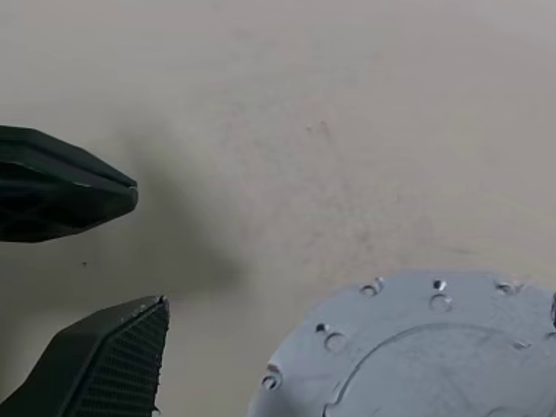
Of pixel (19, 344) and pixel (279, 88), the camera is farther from pixel (279, 88).
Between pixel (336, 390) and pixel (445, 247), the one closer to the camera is pixel (336, 390).
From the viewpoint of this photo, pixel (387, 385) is 11.0cm away.
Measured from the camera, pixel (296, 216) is 22.2cm away.
